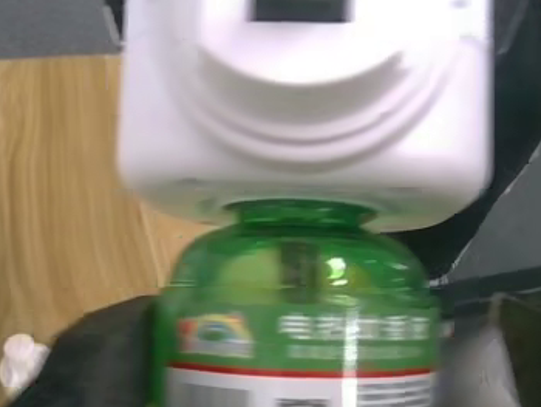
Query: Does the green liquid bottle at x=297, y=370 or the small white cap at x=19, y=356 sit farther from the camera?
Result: The farther one is the small white cap.
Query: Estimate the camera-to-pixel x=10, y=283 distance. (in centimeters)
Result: The camera is 32.3 cm from pixel x=10, y=283.
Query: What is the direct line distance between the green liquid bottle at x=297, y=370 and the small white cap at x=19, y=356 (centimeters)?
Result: roughly 22.1 cm
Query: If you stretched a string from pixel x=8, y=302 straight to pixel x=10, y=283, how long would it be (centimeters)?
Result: Straight line: 1.2 cm.
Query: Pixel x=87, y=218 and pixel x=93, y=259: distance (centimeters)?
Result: Roughly 3.0 cm.
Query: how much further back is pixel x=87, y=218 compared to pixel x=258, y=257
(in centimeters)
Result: Roughly 28.0 cm.
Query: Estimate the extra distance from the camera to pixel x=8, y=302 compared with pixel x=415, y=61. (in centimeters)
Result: 24.3 cm farther.
